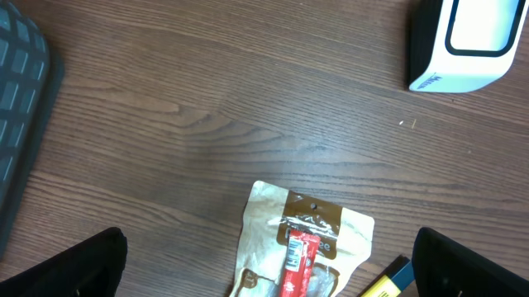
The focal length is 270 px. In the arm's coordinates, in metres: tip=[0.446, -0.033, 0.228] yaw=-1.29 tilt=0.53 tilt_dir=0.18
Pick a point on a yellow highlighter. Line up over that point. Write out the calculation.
Yellow highlighter: pixel (393, 281)
Where the gripper would land: (254, 190)
Gap right in the image: about 0.165 m
Gap up in the image: about -0.106 m
Image right, in the arm's axes = (cos(yaw), sin(yaw)) = (cos(-1.29), sin(-1.29)) = (0.277, -0.961)
Image up, in the arm's axes = (-sin(yaw), cos(yaw)) = (0.961, 0.277)
Move = gap right * image right + gap up * image up = 0.165 * (0.277, -0.961) + (-0.106) * (0.961, 0.277) = (-0.056, -0.188) m
New position = tip + move = (0.446, -0.033) + (-0.056, -0.188) = (0.390, -0.221) m
Distance to move = sqrt((-0.056)^2 + (-0.188)^2) = 0.196 m
Already lined up (within 0.02 m)? 0.196 >= 0.02, so no
